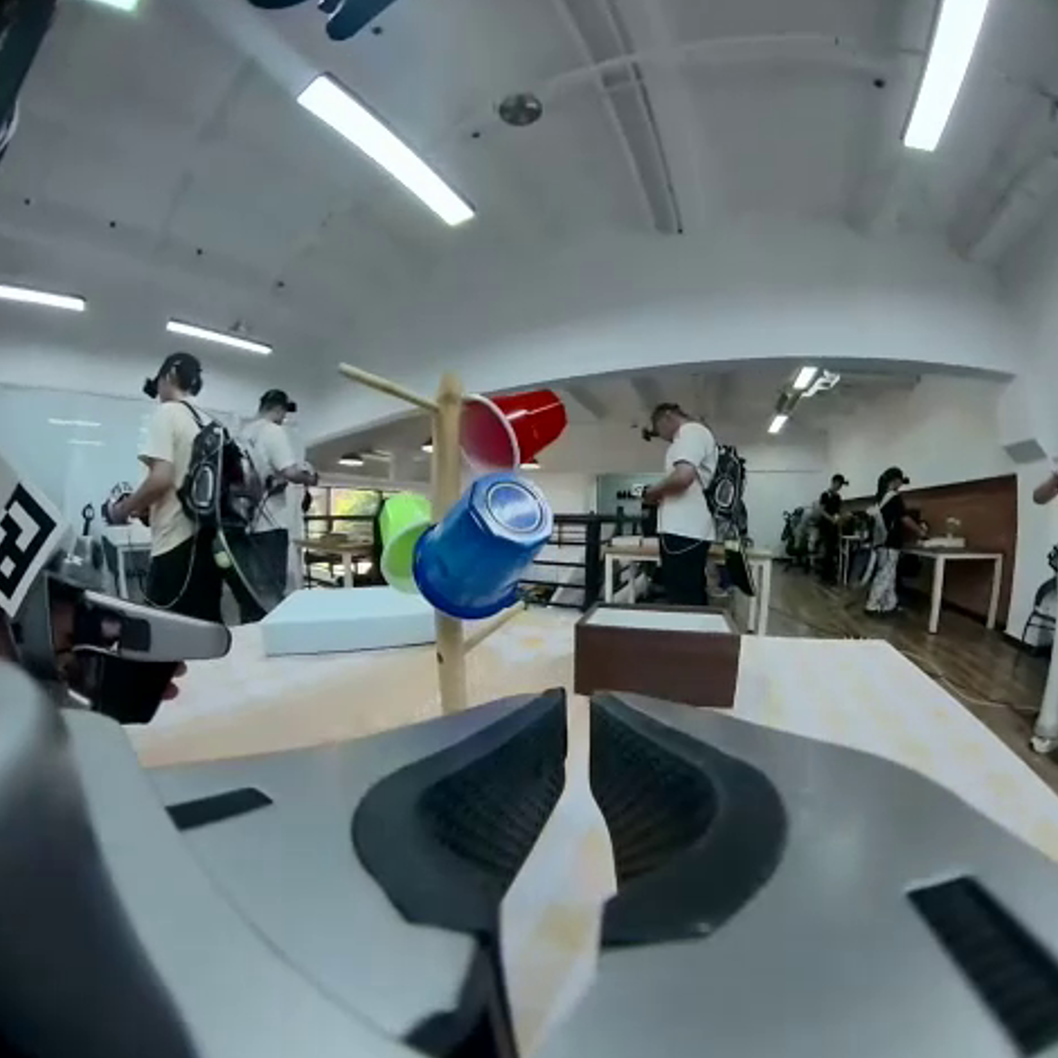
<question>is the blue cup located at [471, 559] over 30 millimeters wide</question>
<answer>Yes.</answer>
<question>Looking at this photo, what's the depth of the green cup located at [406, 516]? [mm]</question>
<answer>It's 257 millimeters away.</answer>
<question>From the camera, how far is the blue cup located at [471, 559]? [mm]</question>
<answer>176 millimeters.</answer>
